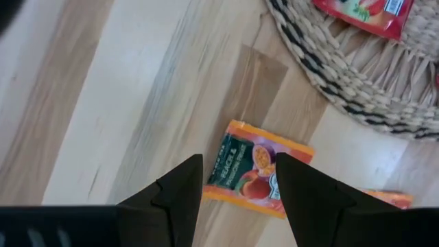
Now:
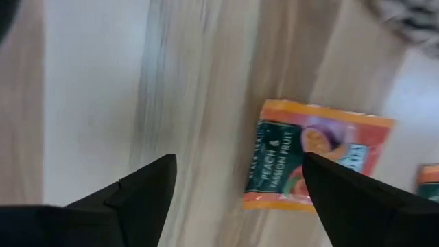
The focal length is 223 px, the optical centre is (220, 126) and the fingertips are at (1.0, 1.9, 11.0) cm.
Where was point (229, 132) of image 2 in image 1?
[204, 138]
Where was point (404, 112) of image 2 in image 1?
[320, 147]
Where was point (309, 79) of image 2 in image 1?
[262, 112]
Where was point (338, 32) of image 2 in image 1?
[284, 86]
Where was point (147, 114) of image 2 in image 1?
[150, 114]
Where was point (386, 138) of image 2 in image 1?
[309, 161]
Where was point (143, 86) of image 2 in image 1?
[151, 95]
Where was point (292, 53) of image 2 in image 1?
[254, 93]
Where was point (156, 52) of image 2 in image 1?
[165, 76]
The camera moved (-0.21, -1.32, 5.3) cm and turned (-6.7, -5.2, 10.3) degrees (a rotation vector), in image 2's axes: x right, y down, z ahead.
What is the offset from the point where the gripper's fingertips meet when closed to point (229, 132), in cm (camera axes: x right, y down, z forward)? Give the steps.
Same point in image 1: (204, 138)
Lens distortion: small
With the camera's turn undone = (204, 138) rotated by (6.7, 5.2, -10.3) degrees = (224, 113)
Parallax in y = 113 − 132 = -19 px
Pixels from centre = 113 − 126 = -13 px
Depth = (focal length × move down − pixels from centre × move ahead) ÷ parallax = (223 × (-1.32) − (-13) × 5.3) ÷ (-19) = (-294.36 − (-68.9)) ÷ (-19) = -225.46 ÷ (-19) = 11.9 cm
Right of the camera = (x − centre x) × depth ÷ focal length = (229 − 220) × 11.9 ÷ 223 = 0.5 cm
Down from the camera = (y − centre y) × depth ÷ focal length = (132 − 126) × 11.9 ÷ 223 = 0.3 cm
From the fingertips = (right, down, depth) − fingertips = (0.5, 0.3, 11.9) − (1.0, 1.9, 11.0) = (-0.5, -1.6, 0.9) cm
Between the fingers? maybe
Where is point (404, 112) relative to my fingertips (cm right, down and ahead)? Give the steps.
Same point in image 1: (320, 147)
Lens distortion: small
With the camera's turn undone = (320, 147) rotated by (6.7, 5.2, -10.3) degrees = (345, 100)
Parallax in x = 345 − 404 = -59 px
Pixels from centre = 345 − 220 = 125 px
Depth = (focal length × move right − pixels from centre × move ahead) ÷ parallax = (223 × (-0.21) − 125 × 5.3) ÷ (-59) = (-46.83 − 662.5) ÷ (-59) = -709.33 ÷ (-59) = 12.0 cm
Right of the camera = (x − centre x) × depth ÷ focal length = (404 − 220) × 12.0 ÷ 223 = 9.9 cm
Down from the camera = (y − centre y) × depth ÷ focal length = (112 − 126) × 12.0 ÷ 223 = -0.8 cm
From the fingertips = (right, down, depth) − fingertips = (9.9, -0.8, 12.0) − (1.0, 1.9, 11.0) = (8.9, -2.7, 1.0) cm
Between the fingers? no
